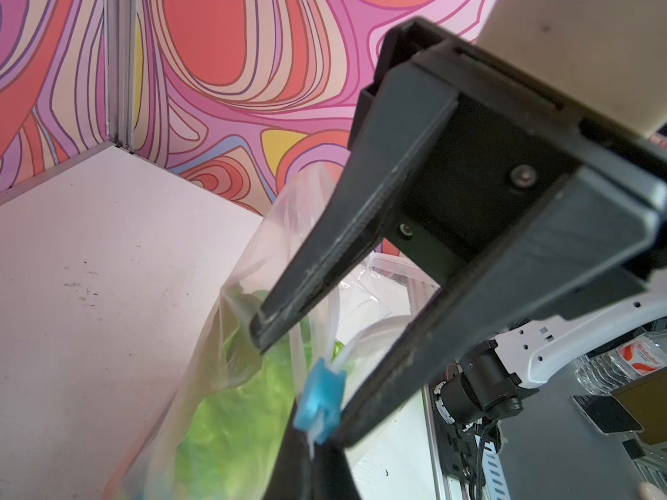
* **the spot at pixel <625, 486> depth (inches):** 23.3
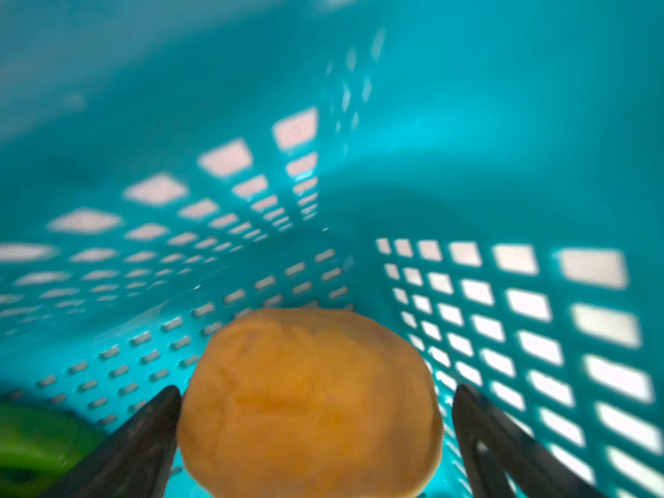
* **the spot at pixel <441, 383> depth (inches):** 4.9
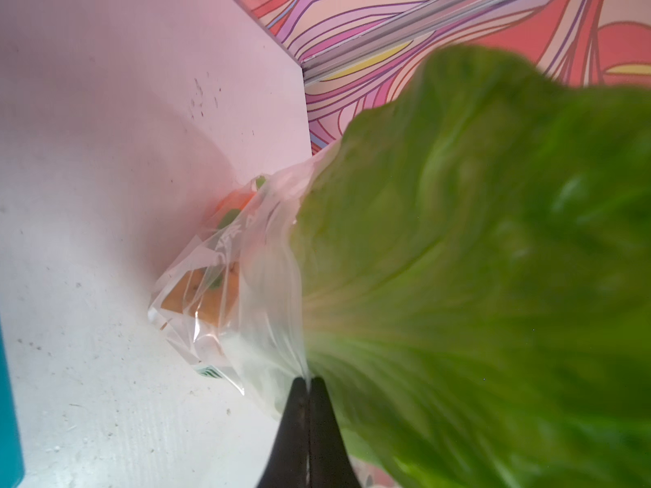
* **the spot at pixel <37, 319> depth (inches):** 6.6
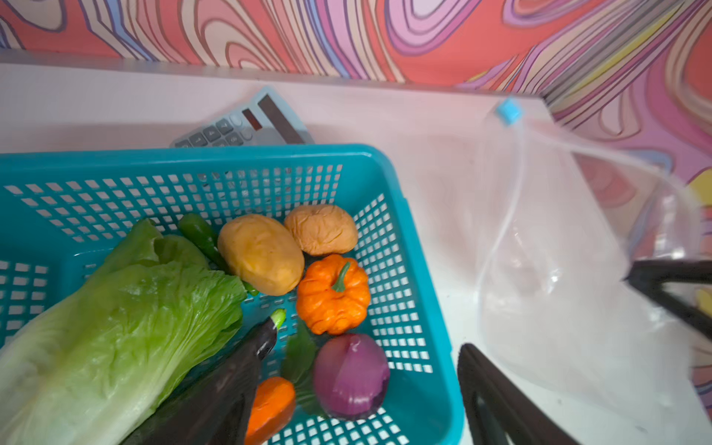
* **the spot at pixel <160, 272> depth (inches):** 7.1
